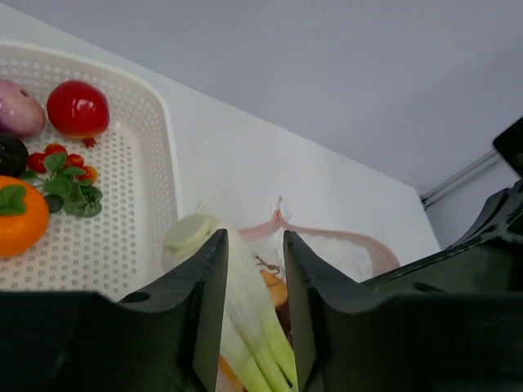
Which of the image's two halves, right or left, should you print if you want the dark eggplant out of the print? Answer: right
If the camera rolled a full turn around its lens axis, which side of the image would the dark eggplant be on, left or right? Answer: left
If someone wants to set a spoon beside the purple onion on the same side as the gripper, which side, right or left, in the camera's view should they use? Answer: right
Which way should the purple onion be pushed to move it toward the nearest side edge of the photo, right or left? Answer: left
If this photo were printed and then turned round through a full circle, which side would the tomato seen at [78, 109] be on, right or left? Answer: left
